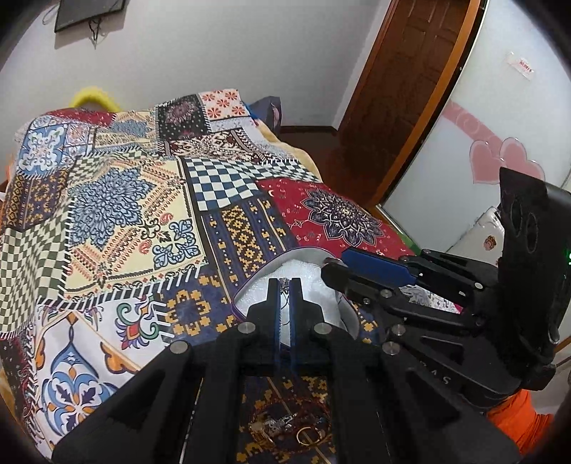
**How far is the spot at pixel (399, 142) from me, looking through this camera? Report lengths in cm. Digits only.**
146.5

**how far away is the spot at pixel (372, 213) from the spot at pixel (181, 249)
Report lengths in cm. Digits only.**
123.1

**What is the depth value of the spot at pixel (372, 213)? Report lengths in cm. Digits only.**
125.6

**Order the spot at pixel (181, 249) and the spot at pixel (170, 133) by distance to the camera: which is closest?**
spot at pixel (181, 249)

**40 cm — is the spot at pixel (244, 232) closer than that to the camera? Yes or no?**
yes

